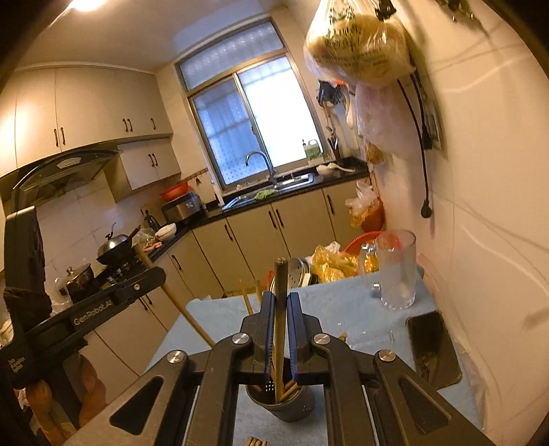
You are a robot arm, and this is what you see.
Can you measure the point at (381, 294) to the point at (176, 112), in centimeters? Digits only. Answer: 236.2
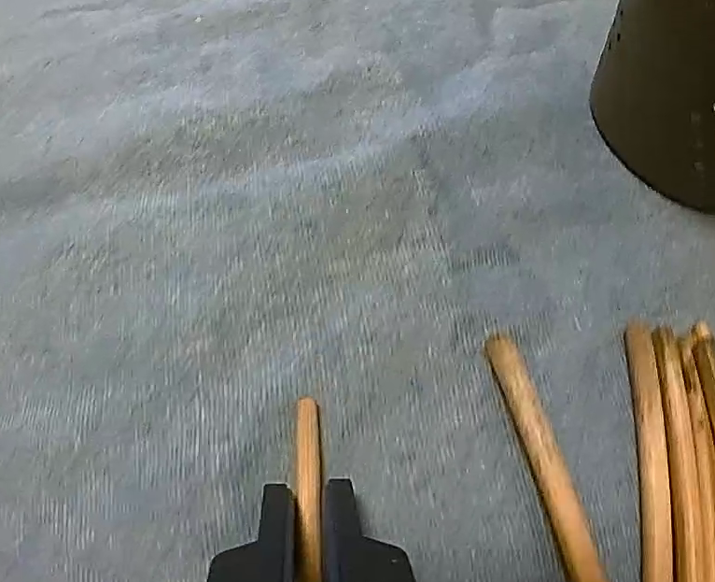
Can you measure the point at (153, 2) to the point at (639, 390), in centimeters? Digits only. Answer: 24.9
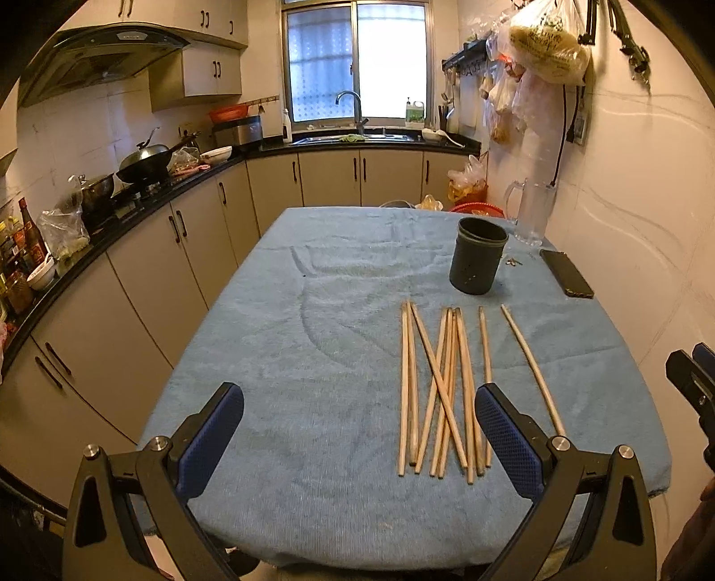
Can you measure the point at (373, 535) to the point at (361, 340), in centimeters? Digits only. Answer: 22.6
